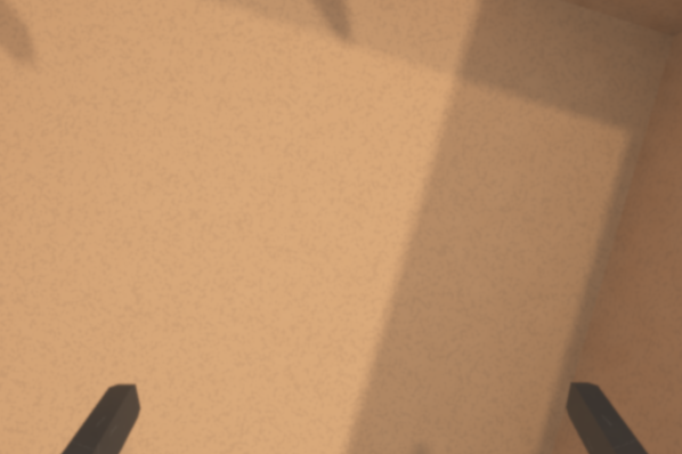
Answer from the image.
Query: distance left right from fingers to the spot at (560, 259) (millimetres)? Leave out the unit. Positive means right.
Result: 65
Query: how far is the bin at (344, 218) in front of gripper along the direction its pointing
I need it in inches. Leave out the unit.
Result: 2.6
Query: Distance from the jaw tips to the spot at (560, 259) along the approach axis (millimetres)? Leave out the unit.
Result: 65
